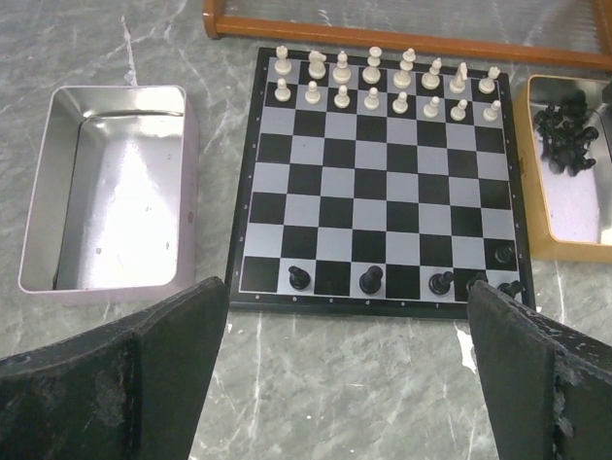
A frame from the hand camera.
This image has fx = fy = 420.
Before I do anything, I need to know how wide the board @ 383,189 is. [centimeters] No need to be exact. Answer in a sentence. The real-world width of the board @ 383,189 is close to 28 centimeters.
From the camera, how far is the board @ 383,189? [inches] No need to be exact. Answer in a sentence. The estimated depth of the board @ 383,189 from the camera is 16 inches.
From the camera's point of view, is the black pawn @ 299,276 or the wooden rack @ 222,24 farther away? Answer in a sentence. Given the wooden rack @ 222,24 and the black pawn @ 299,276, the farther one from the lens is the wooden rack.
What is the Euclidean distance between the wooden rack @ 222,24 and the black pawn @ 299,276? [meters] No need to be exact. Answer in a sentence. A straight line from the wooden rack @ 222,24 to the black pawn @ 299,276 would be 0.30 meters long.
